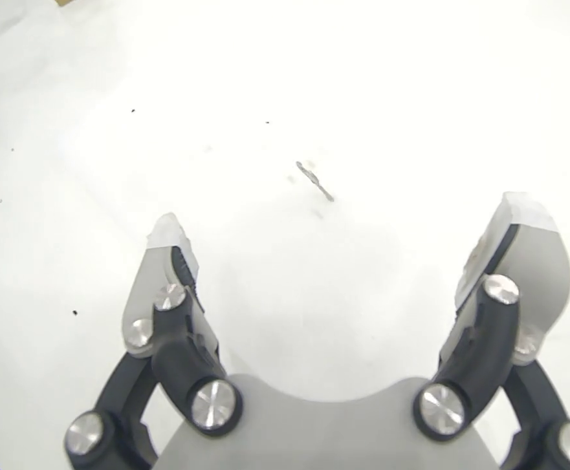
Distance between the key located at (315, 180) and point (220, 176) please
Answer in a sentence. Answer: It comes to 6.2 cm.
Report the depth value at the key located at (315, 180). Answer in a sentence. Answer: That's 19.5 cm.
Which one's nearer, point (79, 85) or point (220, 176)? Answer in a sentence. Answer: Pretty sure it's point (220, 176).
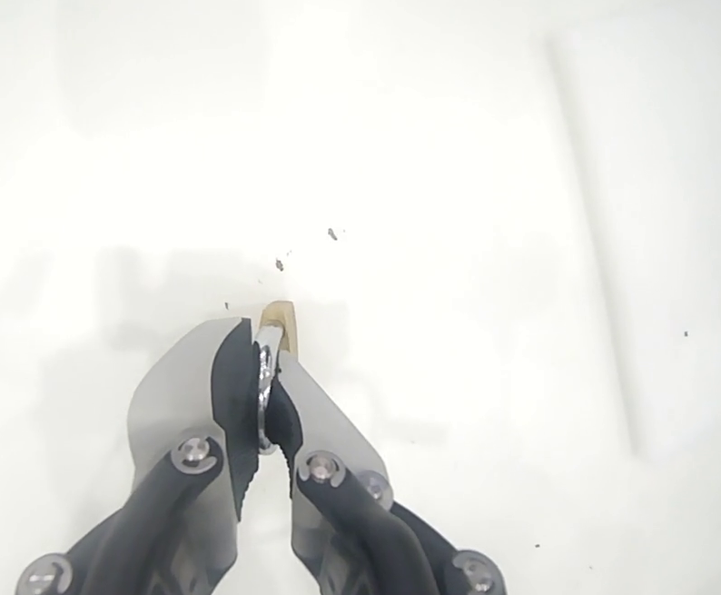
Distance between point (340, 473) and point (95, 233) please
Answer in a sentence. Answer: It comes to 11.8 cm.
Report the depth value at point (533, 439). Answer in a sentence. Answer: That's 20.8 cm.
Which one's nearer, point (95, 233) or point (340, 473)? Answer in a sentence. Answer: Pretty sure it's point (340, 473).
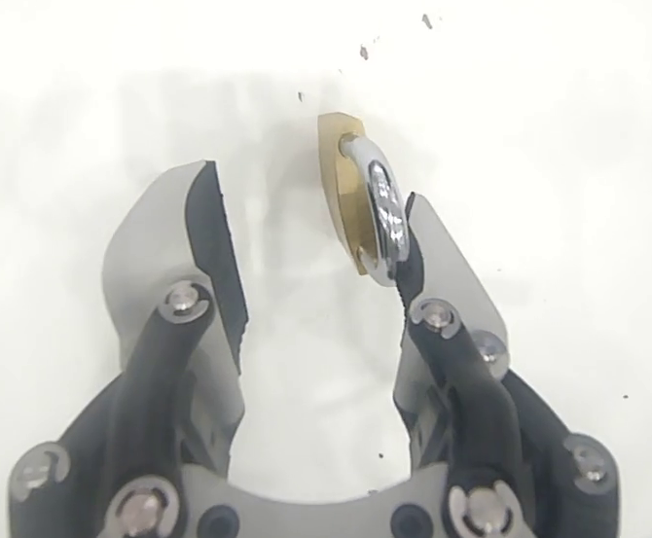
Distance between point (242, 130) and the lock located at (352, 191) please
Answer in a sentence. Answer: It comes to 4.8 cm.
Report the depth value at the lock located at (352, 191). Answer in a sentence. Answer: That's 11.9 cm.
